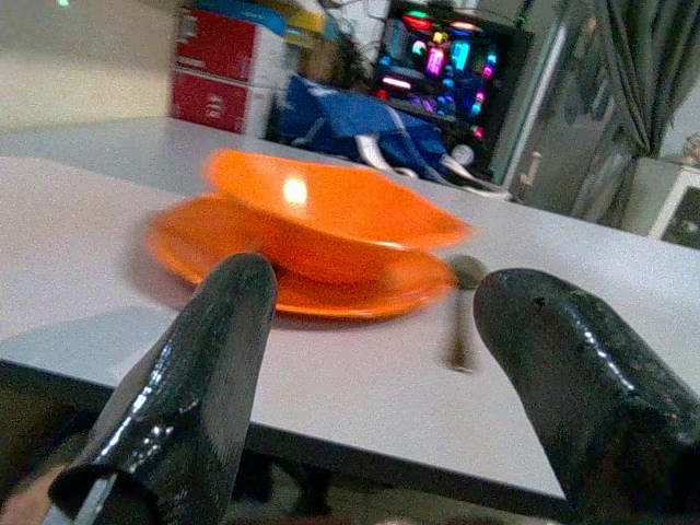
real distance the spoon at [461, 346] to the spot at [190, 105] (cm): 77.8
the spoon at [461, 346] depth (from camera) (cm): 28.7
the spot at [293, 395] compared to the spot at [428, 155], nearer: spot at [293, 395]
